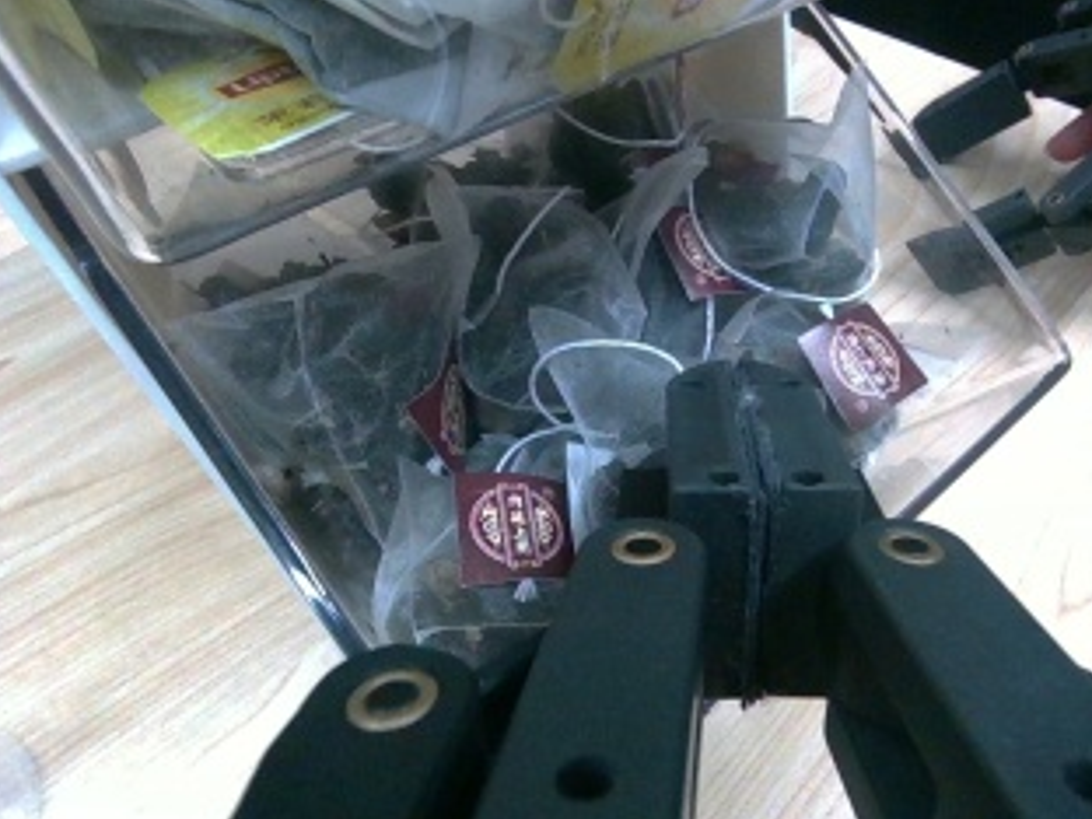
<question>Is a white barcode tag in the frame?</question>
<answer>No.</answer>
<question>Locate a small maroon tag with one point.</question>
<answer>(x=505, y=519)</answer>
